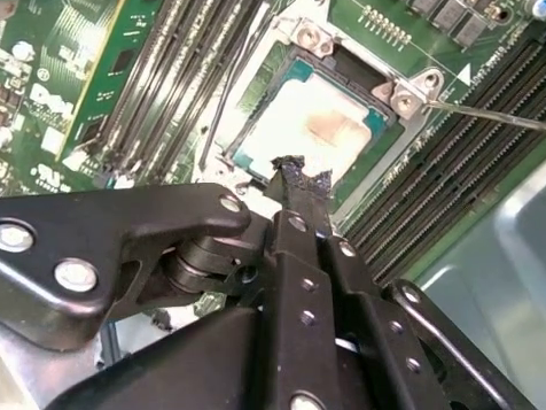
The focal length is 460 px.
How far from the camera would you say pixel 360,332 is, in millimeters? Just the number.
94
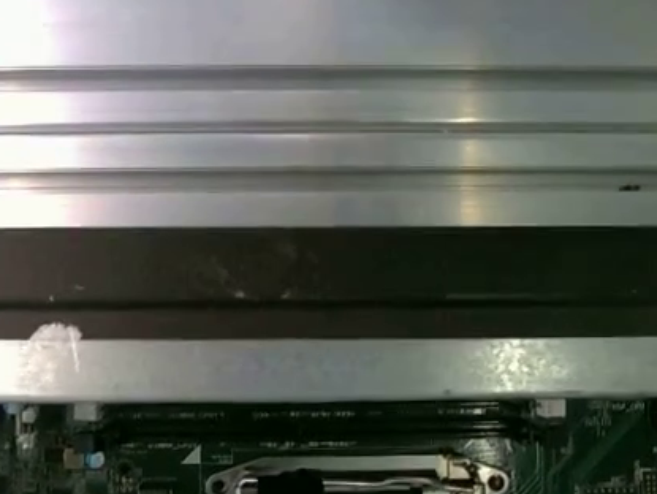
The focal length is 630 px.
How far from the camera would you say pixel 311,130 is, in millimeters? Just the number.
256
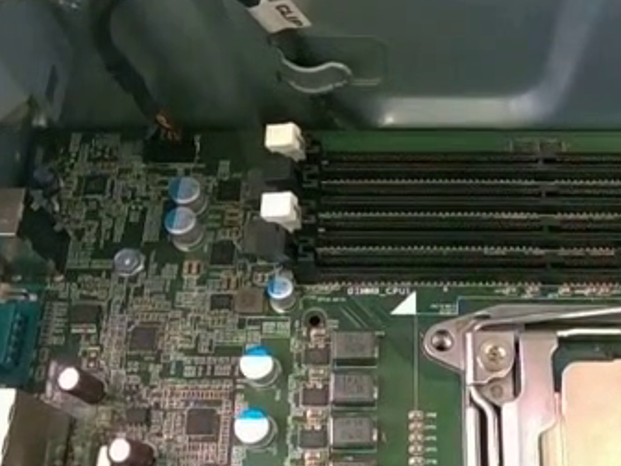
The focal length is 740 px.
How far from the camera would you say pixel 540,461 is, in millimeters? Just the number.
159
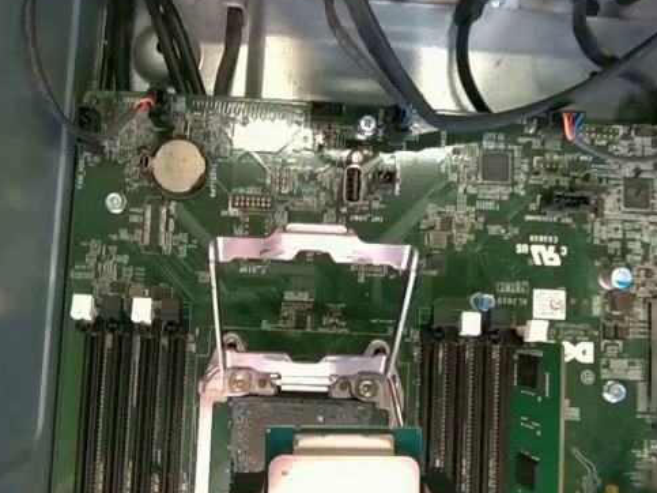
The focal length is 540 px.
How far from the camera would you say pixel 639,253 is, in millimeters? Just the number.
217
